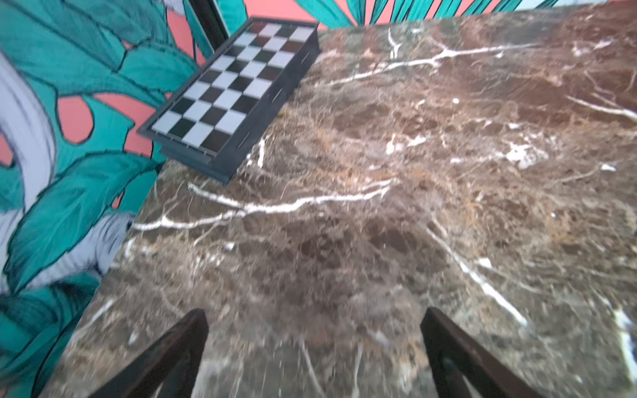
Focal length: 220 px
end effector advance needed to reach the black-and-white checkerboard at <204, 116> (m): 0.204
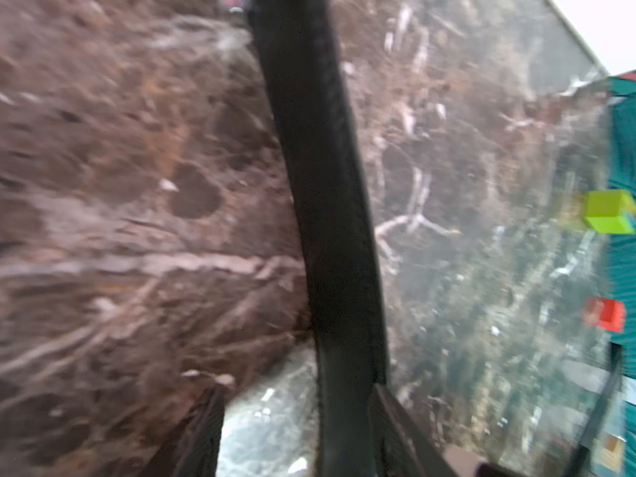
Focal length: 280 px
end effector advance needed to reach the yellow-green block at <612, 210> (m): 0.211
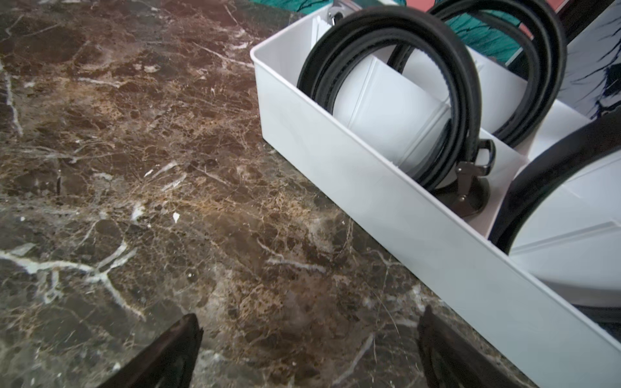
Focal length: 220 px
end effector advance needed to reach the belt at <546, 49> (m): 0.123
